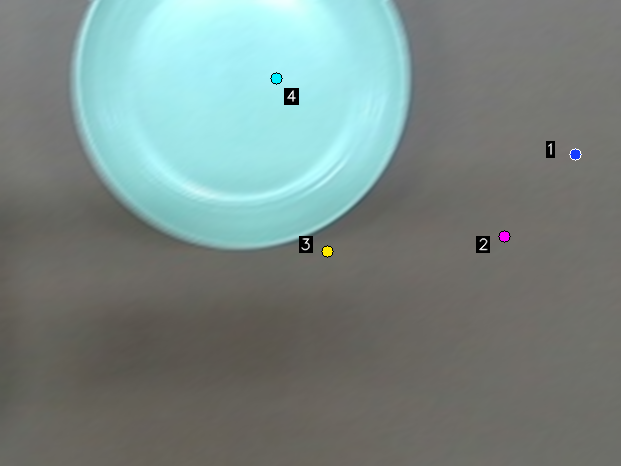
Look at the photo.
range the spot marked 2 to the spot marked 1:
0.068 meters.
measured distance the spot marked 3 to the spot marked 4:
0.115 meters.
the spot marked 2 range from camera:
0.565 meters.
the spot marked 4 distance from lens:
0.522 meters.
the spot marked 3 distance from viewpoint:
0.556 meters.
